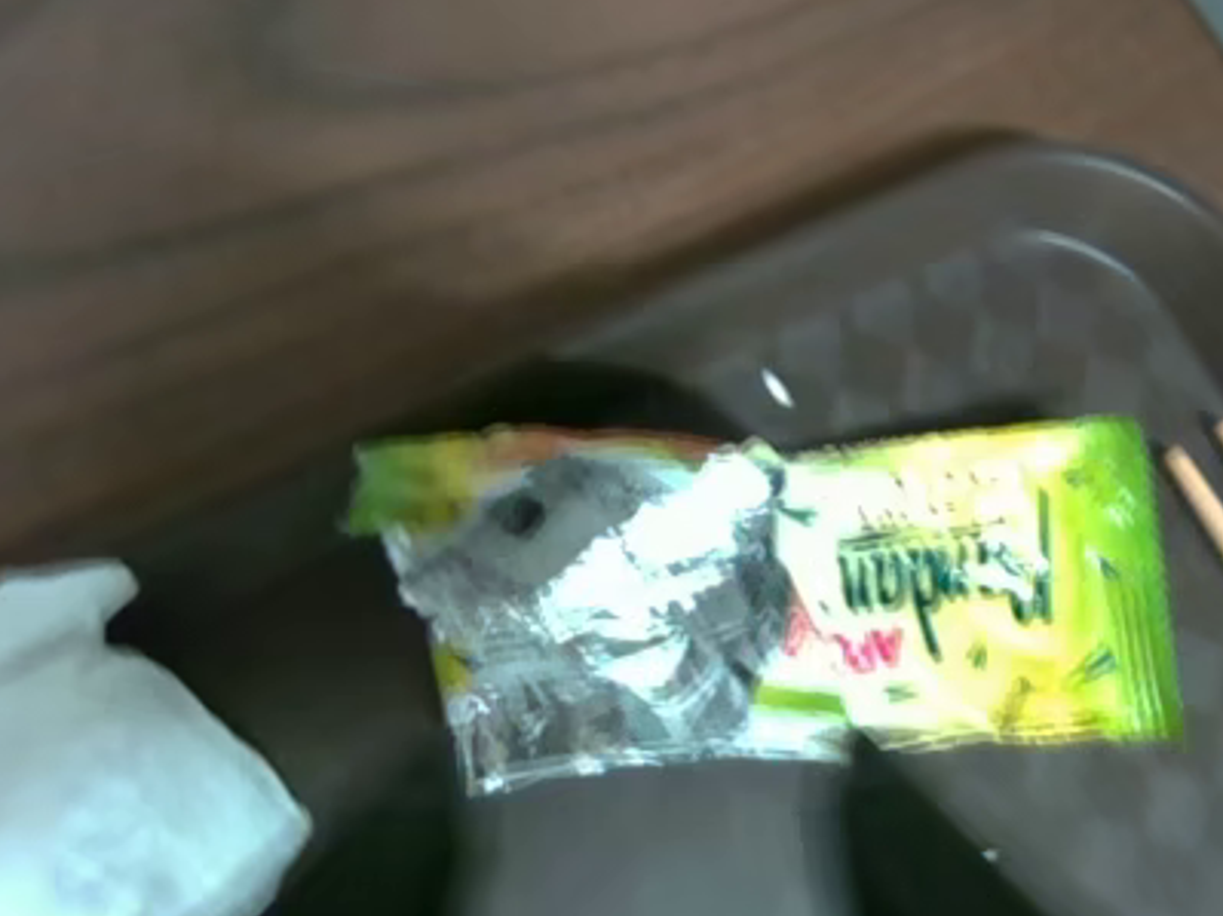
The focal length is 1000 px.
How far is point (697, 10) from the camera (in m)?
0.21
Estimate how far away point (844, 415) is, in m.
0.19
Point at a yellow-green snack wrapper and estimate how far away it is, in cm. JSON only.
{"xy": [973, 534], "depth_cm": 17.6}
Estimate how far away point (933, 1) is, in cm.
22.3
